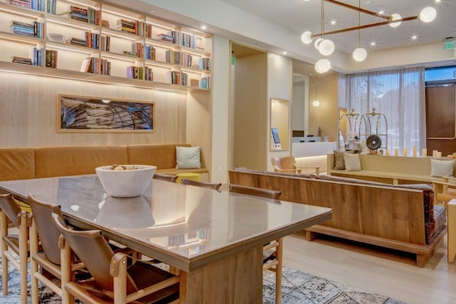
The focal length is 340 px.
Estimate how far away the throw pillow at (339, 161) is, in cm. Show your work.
Edge pixels: (338, 151), (339, 169)
Physical size ≈ 37.5 cm
Apparent size = sqrt((339 - 338)^2 + (169 - 151)^2) = 18 px
Depth = focal length * physical size / apparent size = 340 * 37.5 / 18 = 708.3 cm
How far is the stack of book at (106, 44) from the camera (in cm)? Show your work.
Edge pixels: (106, 35), (105, 51)
Physical size ≈ 22.6 cm
Apparent size = sqrt((106 - 105)^2 + (51 - 35)^2) = 16 px
Depth = focal length * physical size / apparent size = 340 * 22.6 / 16 = 480.3 cm
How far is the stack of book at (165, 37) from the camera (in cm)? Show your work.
Edge pixels: (156, 35), (173, 39)
Physical size ≈ 28.0 cm
Apparent size = sqrt((173 - 156)^2 + (39 - 35)^2) = 17 px
Depth = focal length * physical size / apparent size = 340 * 28.0 / 17 = 560.0 cm
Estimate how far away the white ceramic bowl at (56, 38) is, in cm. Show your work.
Edge pixels: (46, 36), (66, 39)
Physical size ≈ 25.9 cm
Apparent size = sqrt((66 - 46)^2 + (39 - 36)^2) = 20 px
Depth = focal length * physical size / apparent size = 340 * 25.9 / 20 = 440.3 cm
